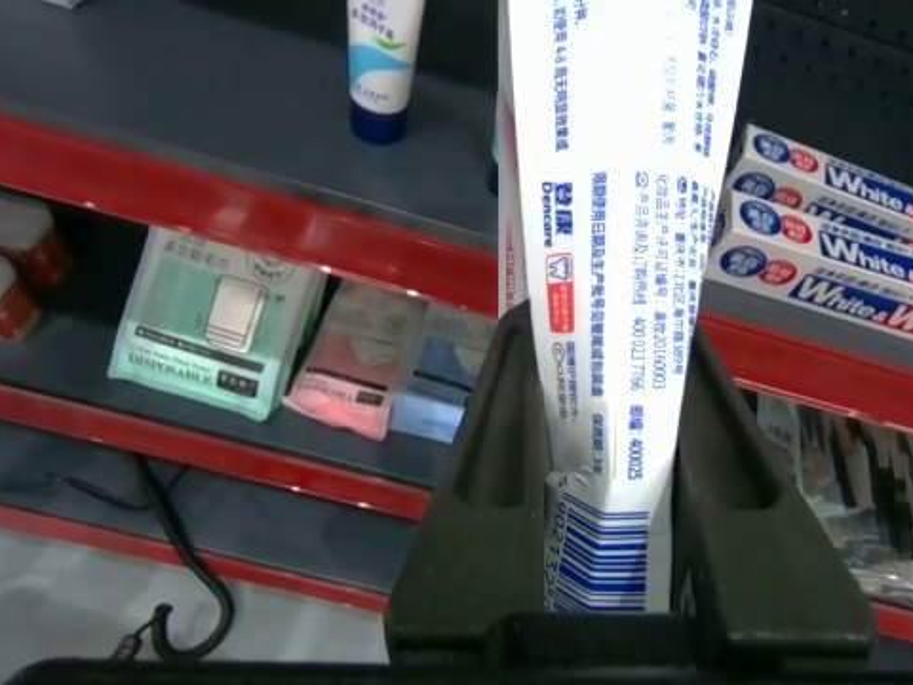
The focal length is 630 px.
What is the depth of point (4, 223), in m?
0.679
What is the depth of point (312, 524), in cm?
103.4
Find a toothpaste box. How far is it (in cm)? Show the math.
Position in the image: (803, 259)
Endpoints: (870, 325), (897, 242)
Size in pixels = √((897 - 870)² + (325 - 242)²) = 87 px
True size ≈ 5.2 cm
Depth = focal length · true size / size in pixels = 630 · 5.2 / 87 = 37.7 cm
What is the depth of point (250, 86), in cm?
38.9
